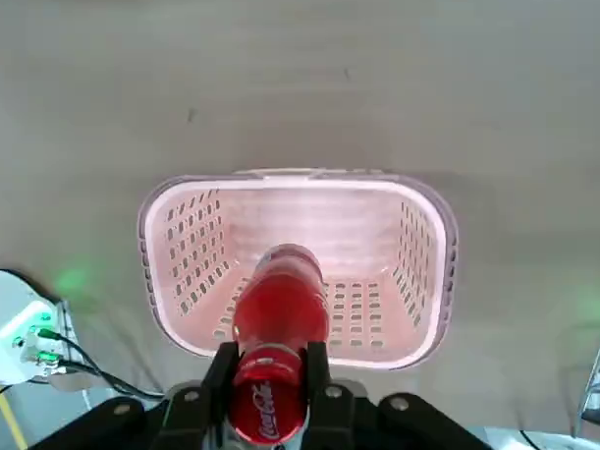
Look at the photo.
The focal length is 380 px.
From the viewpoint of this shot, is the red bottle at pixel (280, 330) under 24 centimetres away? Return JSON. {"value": true}
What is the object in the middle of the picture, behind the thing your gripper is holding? A pink plastic basket
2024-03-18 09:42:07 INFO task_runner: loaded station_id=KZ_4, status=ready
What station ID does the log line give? KZ_4
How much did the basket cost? Can't tell from the photo
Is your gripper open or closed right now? It is closed around a red bottle.
